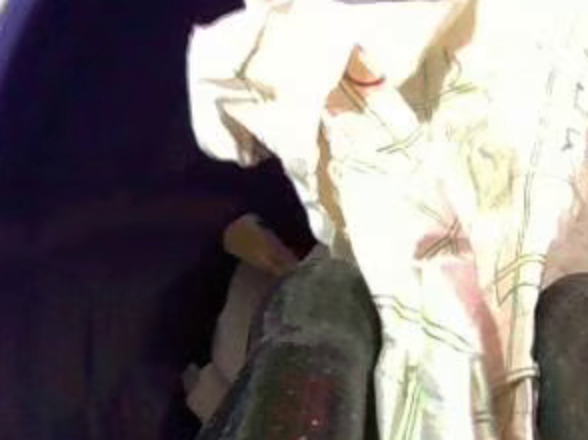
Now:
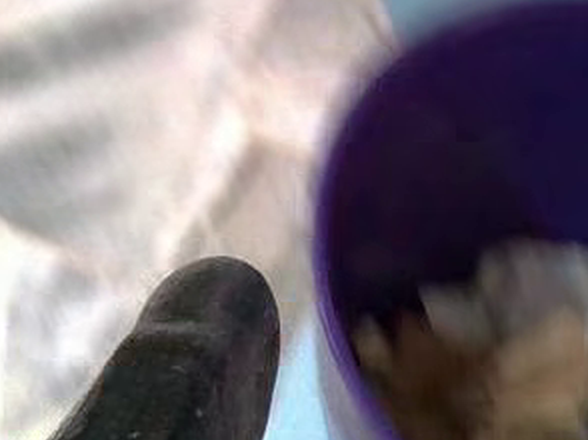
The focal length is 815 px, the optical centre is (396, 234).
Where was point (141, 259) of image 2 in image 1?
hidden
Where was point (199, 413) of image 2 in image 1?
on the gripper
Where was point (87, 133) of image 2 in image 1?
out of view
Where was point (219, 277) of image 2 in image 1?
on the gripper
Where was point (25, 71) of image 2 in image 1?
out of view
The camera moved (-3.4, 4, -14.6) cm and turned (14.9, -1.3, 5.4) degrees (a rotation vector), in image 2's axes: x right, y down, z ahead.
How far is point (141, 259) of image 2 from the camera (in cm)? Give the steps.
In image 1: hidden, so can't triangulate
Depth by eye: about 92.6 cm
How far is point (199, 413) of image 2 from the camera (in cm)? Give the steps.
In image 1: it moves with the camera, so can't triangulate
Depth by eye: about 6.7 cm
